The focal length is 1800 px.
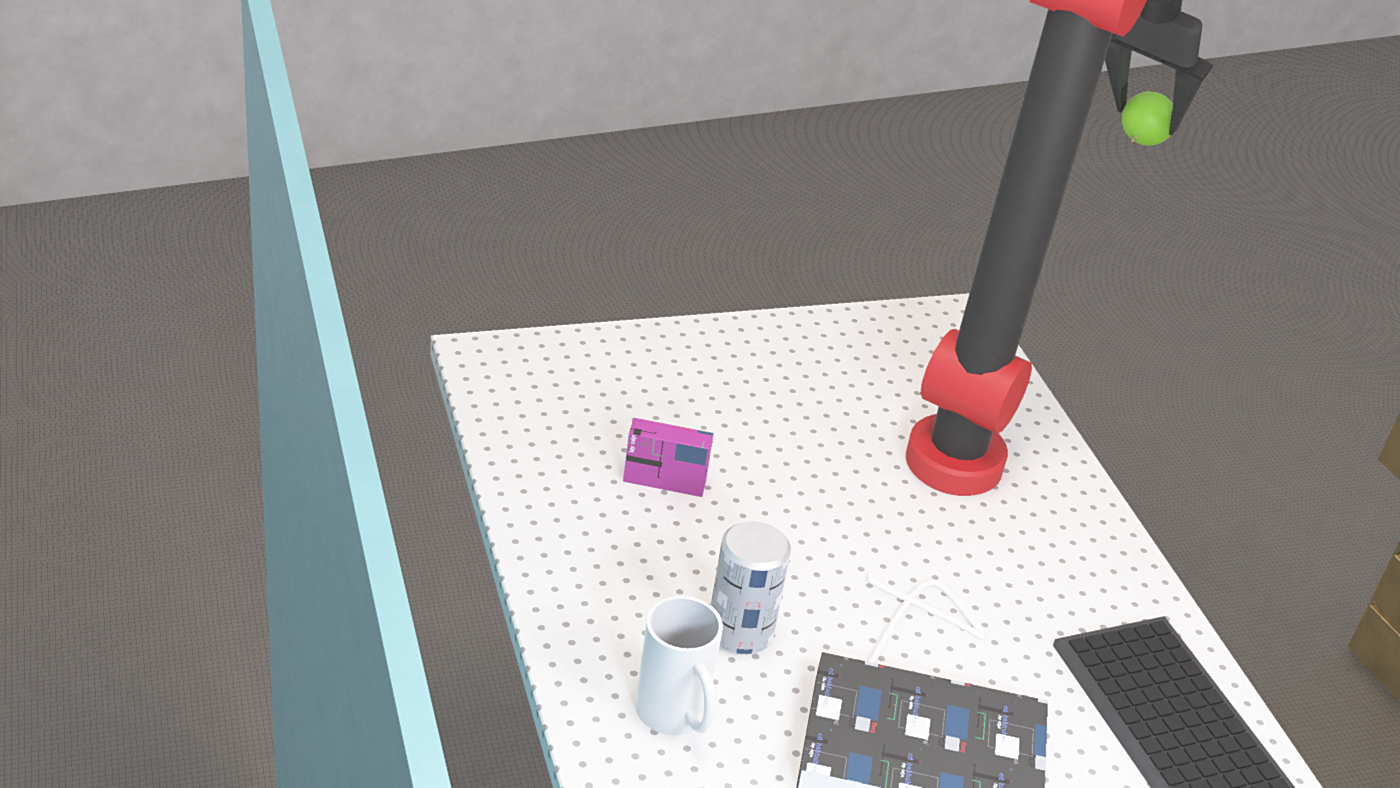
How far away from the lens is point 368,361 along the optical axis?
11.500ft

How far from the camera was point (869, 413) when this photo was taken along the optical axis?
205.9cm

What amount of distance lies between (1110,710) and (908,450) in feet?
1.293

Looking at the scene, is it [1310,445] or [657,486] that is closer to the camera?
[657,486]

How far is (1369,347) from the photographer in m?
3.958

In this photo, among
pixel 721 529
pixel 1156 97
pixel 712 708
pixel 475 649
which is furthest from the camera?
pixel 475 649

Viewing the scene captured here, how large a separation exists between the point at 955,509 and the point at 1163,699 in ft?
1.045

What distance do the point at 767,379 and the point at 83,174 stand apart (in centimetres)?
224.9

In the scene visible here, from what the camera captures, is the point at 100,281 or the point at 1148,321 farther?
the point at 1148,321

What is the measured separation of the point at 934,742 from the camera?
163.1 cm

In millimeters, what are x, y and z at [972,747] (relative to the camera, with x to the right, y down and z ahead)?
(248, 321, 1632)

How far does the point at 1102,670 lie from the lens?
69.07 inches

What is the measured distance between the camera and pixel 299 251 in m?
1.384

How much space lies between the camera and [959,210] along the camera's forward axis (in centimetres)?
420.9

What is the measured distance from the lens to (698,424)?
2007 mm

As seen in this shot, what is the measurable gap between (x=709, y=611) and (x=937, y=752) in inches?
9.52

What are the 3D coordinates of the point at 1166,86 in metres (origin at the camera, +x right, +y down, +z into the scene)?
(1.256, -0.828, 4.838)
